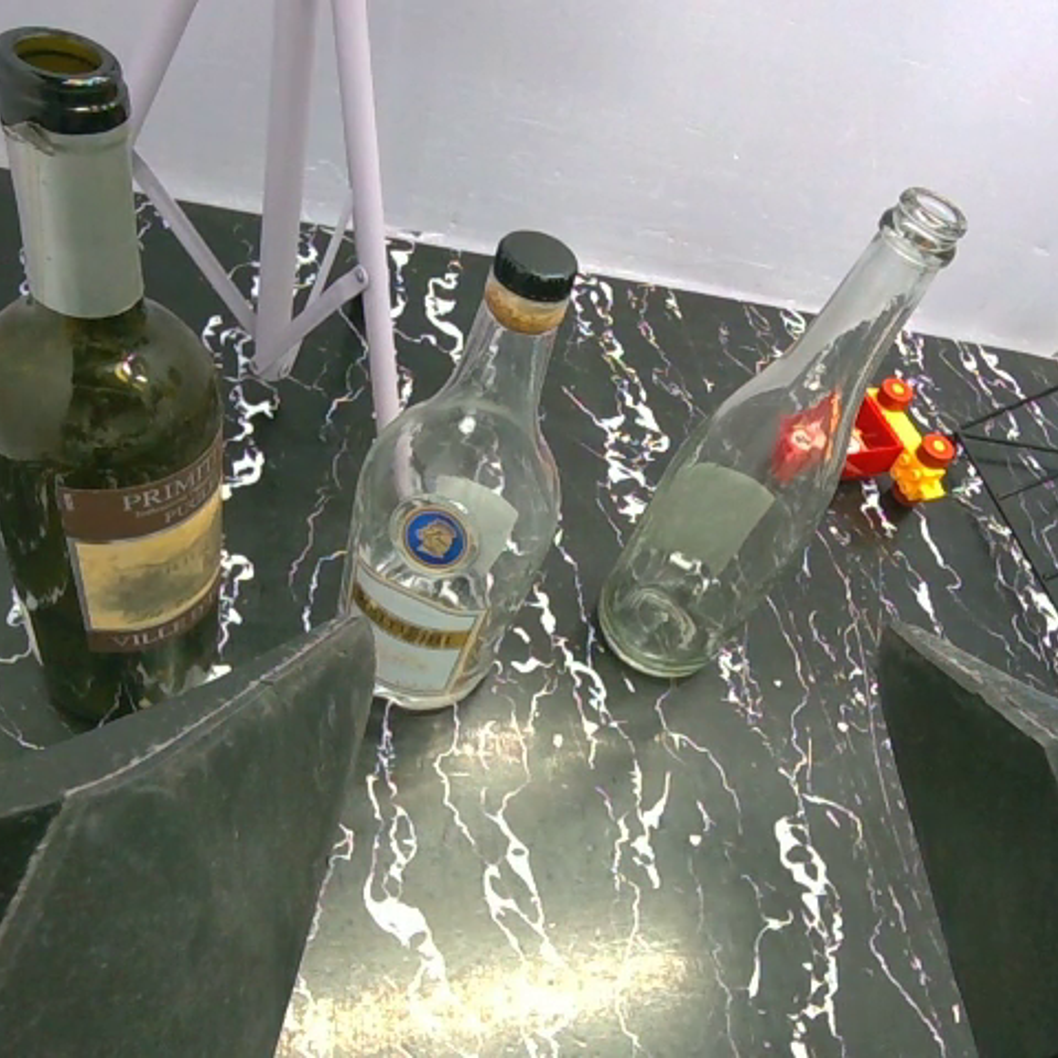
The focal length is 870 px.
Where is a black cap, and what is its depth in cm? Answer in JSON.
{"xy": [536, 265], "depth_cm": 29.0}
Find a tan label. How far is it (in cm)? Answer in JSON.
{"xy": [146, 541], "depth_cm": 30.0}
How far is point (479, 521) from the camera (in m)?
0.348
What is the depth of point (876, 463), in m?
0.695
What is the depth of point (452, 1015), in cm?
36.8
